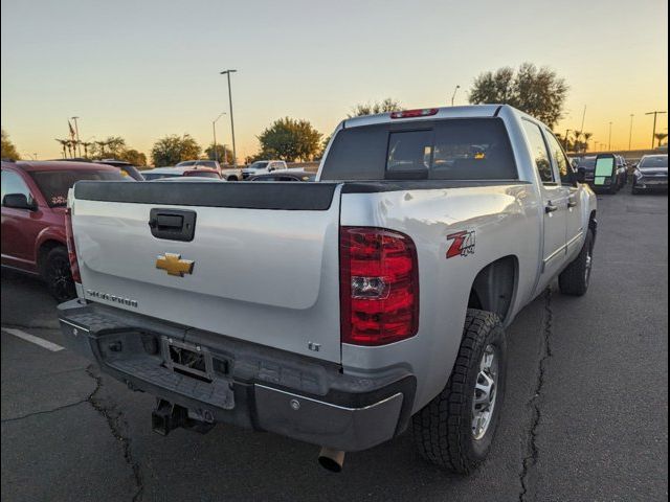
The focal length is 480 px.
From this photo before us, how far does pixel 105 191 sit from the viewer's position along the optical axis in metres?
2.55

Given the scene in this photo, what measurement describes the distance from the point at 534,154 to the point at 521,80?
44.5 meters

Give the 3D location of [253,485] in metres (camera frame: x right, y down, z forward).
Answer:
(-0.41, 1.20, 2.44)

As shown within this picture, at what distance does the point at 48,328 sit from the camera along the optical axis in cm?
492

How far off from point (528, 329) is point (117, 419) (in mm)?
3607

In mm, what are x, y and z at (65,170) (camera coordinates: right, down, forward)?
(-3518, -1045, 6223)

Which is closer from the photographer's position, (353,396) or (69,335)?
(353,396)

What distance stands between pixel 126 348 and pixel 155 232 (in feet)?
2.20

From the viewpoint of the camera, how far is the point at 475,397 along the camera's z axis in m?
2.54

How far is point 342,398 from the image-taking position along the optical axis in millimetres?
1754

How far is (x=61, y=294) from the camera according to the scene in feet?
18.4

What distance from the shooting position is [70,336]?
2639 mm

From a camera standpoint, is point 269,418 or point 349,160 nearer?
point 269,418

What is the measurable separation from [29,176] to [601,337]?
21.9 feet

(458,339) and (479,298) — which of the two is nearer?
(458,339)

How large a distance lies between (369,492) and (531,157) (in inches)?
101

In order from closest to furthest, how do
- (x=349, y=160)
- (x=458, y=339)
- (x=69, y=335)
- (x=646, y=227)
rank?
(x=458, y=339) < (x=69, y=335) < (x=349, y=160) < (x=646, y=227)

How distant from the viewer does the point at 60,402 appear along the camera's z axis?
11.0 ft

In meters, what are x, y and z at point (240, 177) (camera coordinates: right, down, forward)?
(-4.87, -3.80, 24.53)

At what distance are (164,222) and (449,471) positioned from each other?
74.8 inches

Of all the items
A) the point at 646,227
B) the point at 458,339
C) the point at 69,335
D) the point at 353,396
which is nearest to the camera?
the point at 353,396

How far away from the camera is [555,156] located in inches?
178

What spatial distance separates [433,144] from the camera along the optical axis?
388cm
